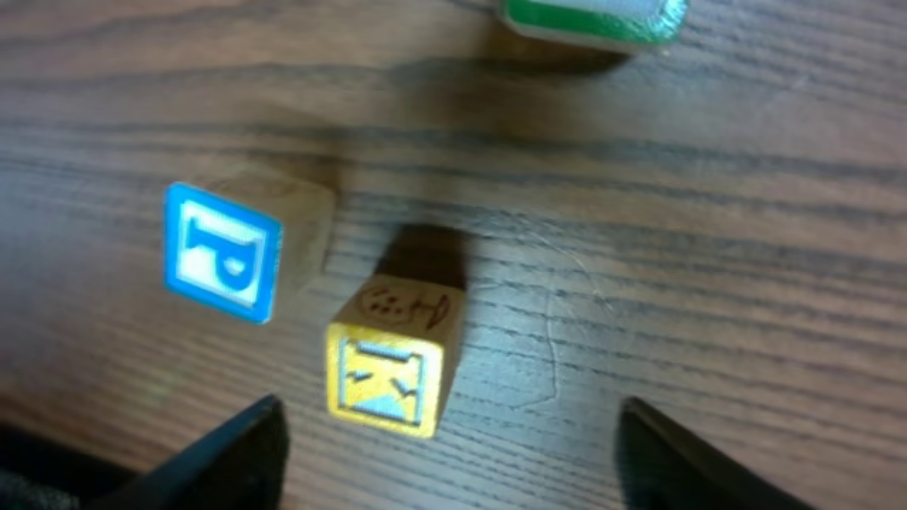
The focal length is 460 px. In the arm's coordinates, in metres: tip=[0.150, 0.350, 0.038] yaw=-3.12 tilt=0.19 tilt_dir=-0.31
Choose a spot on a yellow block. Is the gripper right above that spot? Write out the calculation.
Yellow block: pixel (394, 330)
Where the gripper would land: (477, 315)
Gap right in the image ≈ -0.017 m
Gap up in the image ≈ 0.009 m (measured in the arm's xy plane; from this camera angle, the point appears below the landing spot)
Image right, in the arm's axes = (cos(yaw), sin(yaw)) = (cos(-3.12), sin(-3.12)) = (-1.000, -0.022)
Image up, in the arm's axes = (-sin(yaw), cos(yaw)) = (0.022, -1.000)
Move = gap right × image right + gap up × image up = -0.017 × (-1.000, -0.022) + 0.009 × (0.022, -1.000) = (0.017, -0.009) m
Target = tip + move = (0.150, 0.350) + (0.017, -0.009) = (0.167, 0.341) m
Distance to move = √(0.017² + (-0.009)²) = 0.019 m
Lined up (within 0.02 m)? 0.019 < 0.02, so yes
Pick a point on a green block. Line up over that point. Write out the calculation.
Green block: pixel (628, 26)
Where the gripper would land: (477, 315)
Gap right in the image ≈ 0.028 m
Gap up in the image ≈ 0.074 m
Image right, in the arm's axes = (cos(yaw), sin(yaw)) = (cos(-3.12), sin(-3.12)) = (-1.000, -0.022)
Image up, in the arm's axes = (-sin(yaw), cos(yaw)) = (0.022, -1.000)
Move = gap right × image right + gap up × image up = 0.028 × (-1.000, -0.022) + 0.074 × (0.022, -1.000) = (-0.026, -0.075) m
Target = tip + move = (0.150, 0.350) + (-0.026, -0.075) = (0.124, 0.275) m
Distance to move = √((-0.026)² + (-0.075)²) = 0.079 m
Lined up already (within 0.02 m)? 0.079 ≥ 0.02, so no
